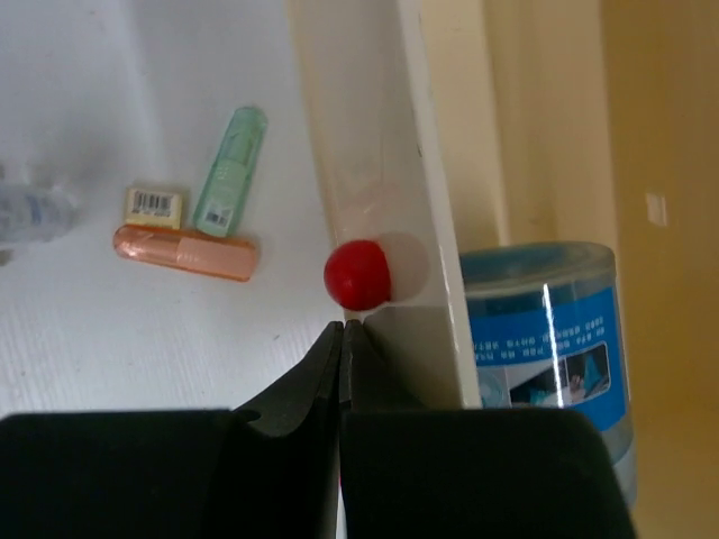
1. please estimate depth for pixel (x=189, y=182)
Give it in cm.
28.3 centimeters
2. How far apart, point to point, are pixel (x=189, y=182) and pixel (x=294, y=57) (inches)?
4.3 inches
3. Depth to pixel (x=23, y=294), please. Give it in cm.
25.7 centimeters
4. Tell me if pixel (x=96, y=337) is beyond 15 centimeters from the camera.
Yes
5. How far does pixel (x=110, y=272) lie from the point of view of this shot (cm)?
27.2 centimeters
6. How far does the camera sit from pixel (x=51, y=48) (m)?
0.251 meters
